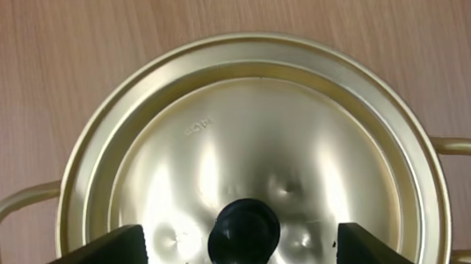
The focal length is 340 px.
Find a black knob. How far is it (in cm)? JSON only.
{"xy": [243, 238], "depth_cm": 13.0}
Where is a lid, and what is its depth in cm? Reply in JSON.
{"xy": [273, 119], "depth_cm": 15.7}
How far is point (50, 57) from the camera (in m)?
0.225
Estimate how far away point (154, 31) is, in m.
0.223
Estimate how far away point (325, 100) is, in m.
0.157
